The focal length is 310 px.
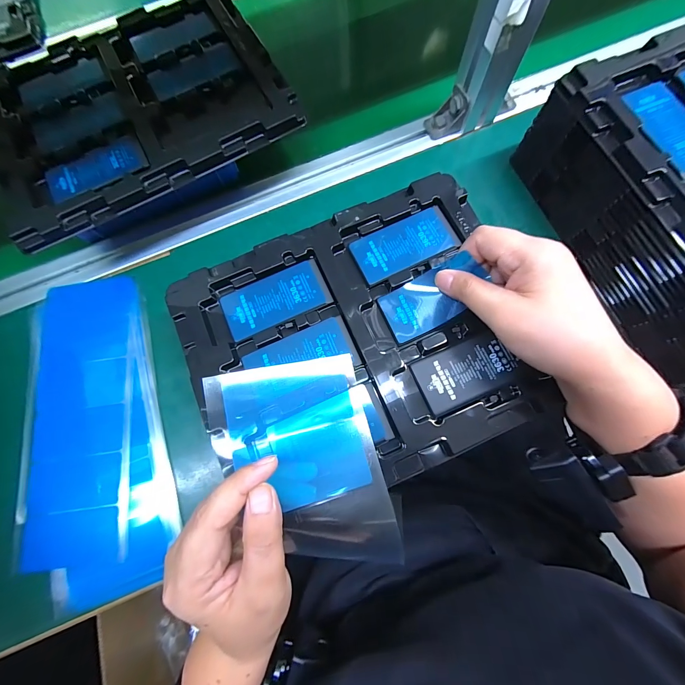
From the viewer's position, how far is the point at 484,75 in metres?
0.296

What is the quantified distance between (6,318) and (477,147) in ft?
1.819

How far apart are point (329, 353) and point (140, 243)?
0.271 m

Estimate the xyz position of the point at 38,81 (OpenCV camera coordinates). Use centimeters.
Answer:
(-31.6, -27.2, 32.1)

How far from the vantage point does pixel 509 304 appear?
0.619 feet

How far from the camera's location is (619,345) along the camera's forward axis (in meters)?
0.184

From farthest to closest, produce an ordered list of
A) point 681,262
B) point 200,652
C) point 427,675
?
point 681,262, point 200,652, point 427,675

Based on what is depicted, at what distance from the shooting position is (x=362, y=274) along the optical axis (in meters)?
0.261

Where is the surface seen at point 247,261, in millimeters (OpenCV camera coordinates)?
(-83, -70, 269)

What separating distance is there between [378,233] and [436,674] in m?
0.285

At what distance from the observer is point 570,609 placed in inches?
6.27

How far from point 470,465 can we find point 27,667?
0.755 m

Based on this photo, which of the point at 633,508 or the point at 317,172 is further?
the point at 317,172

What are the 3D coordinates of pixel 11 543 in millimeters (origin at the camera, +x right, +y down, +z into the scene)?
(-287, 174, 267)

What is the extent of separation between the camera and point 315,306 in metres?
0.256

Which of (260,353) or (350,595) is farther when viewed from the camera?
(350,595)

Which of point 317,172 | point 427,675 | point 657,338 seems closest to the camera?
point 427,675

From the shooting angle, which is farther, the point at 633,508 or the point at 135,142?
the point at 135,142

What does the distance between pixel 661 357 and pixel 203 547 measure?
377mm

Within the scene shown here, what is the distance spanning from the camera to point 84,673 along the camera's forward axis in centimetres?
58.1

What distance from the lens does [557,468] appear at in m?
0.204

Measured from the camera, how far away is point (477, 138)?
14.04 inches

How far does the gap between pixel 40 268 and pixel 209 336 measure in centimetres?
30.3
